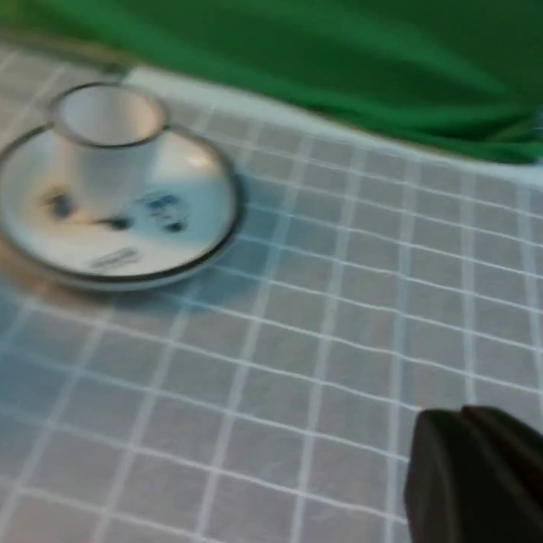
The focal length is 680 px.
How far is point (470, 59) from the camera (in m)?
0.597
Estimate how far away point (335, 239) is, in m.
0.531
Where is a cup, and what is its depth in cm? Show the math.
Position in the image: (107, 118)
Opposite edges: (105, 83), (118, 217)
Apparent size = √((118 - 105)² + (217 - 83)²) = 135 px
Physical size ≈ 9.4 cm
Distance from the camera = focal length × physical size / apparent size = 680 × 9.4 / 135 = 47.3 cm
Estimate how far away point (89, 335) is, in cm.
43.5
